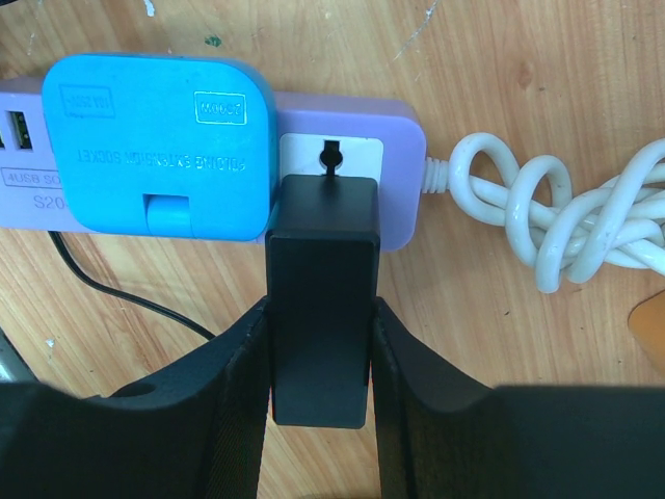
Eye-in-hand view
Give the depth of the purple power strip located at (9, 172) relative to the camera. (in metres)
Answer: The camera is separated from the purple power strip located at (9, 172) by 0.15m.
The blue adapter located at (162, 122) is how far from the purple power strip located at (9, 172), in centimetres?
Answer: The Euclidean distance from the purple power strip located at (9, 172) to the blue adapter located at (162, 122) measures 7cm.
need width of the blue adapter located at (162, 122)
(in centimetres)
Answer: In reality, the blue adapter located at (162, 122) is 7cm wide.
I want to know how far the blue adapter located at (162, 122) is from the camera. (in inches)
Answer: The distance from the camera to the blue adapter located at (162, 122) is 5in.
